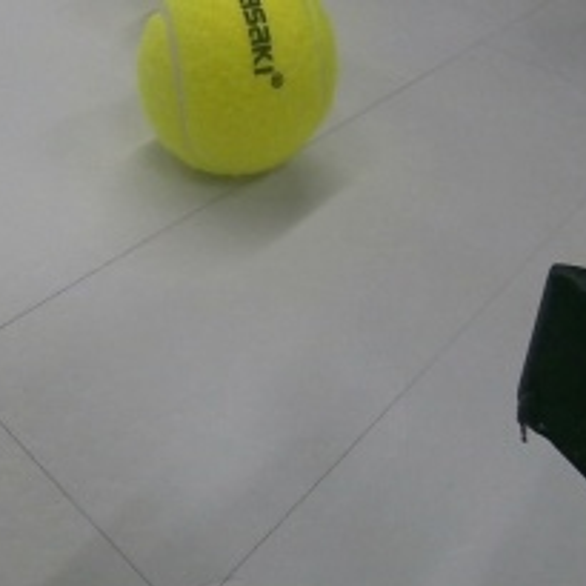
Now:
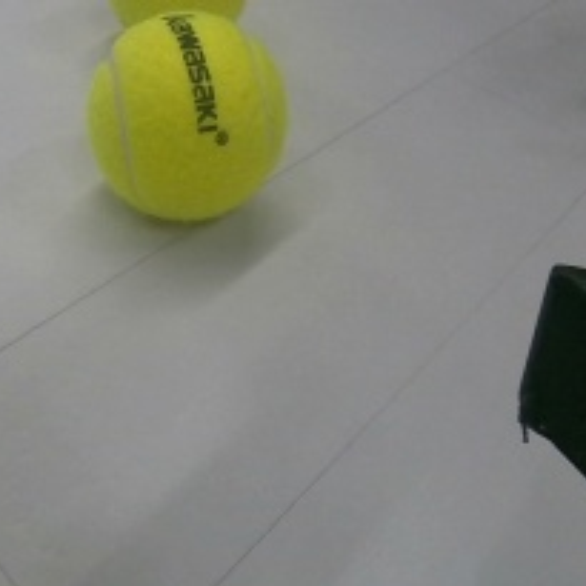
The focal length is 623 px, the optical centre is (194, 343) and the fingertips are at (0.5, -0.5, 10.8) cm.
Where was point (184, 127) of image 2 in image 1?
[239, 69]
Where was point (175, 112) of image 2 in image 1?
[231, 54]
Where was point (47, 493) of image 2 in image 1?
[109, 427]
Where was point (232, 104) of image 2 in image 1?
[288, 46]
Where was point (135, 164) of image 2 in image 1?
[189, 110]
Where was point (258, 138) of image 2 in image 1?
[312, 82]
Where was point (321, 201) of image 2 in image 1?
[370, 157]
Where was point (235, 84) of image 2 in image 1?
[290, 26]
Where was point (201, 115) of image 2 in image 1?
[257, 57]
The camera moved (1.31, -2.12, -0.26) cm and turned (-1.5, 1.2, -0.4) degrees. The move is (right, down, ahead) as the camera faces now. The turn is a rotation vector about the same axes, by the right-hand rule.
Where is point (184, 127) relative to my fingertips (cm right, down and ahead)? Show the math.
Same point in image 1: (239, 69)
Lens distortion: small
With the camera's turn undone = (239, 69) rotated by (1.5, -1.2, 0.4) degrees = (228, 50)
Disparity in y = 50 - 127 = -77 px
Pixels from centre = 50 - 343 = -293 px
Depth = (focal length · move down - pixels from centre · move ahead) / disparity = (623 · (-2.12) - (-293) · (-0.26)) / (-77) = (-1320.76 - 76.18) / (-77) = -1396.94 / (-77) = 18.1 cm
Right of the camera = (x - centre x) · depth / focal length = (184 - 194) · 18.1 / 623 = -0.3 cm
Down from the camera = (y - centre y) · depth / focal length = (127 - 343) · 18.1 / 623 = -6.3 cm
From the fingertips = (right, down, depth) - fingertips = (-0.3, -6.3, 18.1) - (0.5, -0.5, 10.8) = (-0.8, -5.8, 7.3) cm
Is that point where the fingertips would close? no
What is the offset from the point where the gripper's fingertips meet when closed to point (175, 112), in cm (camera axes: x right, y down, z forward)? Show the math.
Same point in image 1: (231, 54)
Lens distortion: small
With the camera's turn undone = (231, 54) rotated by (1.5, -1.2, 0.4) degrees = (220, 34)
Disparity in y = 34 - 112 = -78 px
Pixels from centre = 34 - 343 = -309 px
Depth = (focal length · move down - pixels from centre · move ahead) / disparity = (623 · (-2.12) - (-309) · (-0.26)) / (-78) = (-1320.76 - 80.34) / (-78) = -1401.1 / (-78) = 18.0 cm
Right of the camera = (x - centre x) · depth / focal length = (175 - 194) · 18.0 / 623 = -0.5 cm
Down from the camera = (y - centre y) · depth / focal length = (112 - 343) · 18.0 / 623 = -6.7 cm
From the fingertips = (right, down, depth) - fingertips = (-0.5, -6.7, 18.0) - (0.5, -0.5, 10.8) = (-1.0, -6.2, 7.2) cm
Is that point where the fingertips would close? no
